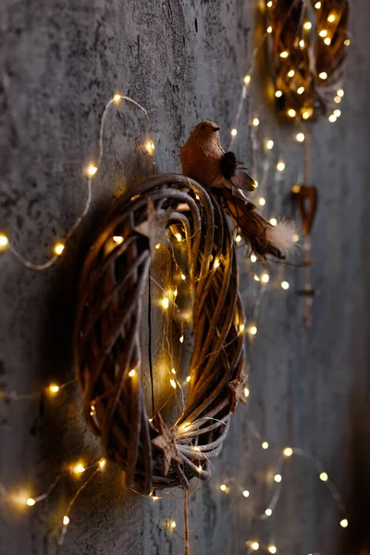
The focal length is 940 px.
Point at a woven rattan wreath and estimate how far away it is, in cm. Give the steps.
Pixel: (122, 332)
Endpoints: (150, 493), (164, 177)
Apparent span = √((164 − 150)² + (493 − 177)²) = 316 px
True span ≈ 29.0 cm
Depth = focal length × true span ÷ apparent span = 940 × 29.0 ÷ 316 = 86.3 cm
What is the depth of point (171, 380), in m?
1.047
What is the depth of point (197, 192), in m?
0.951
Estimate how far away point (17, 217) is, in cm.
81.0
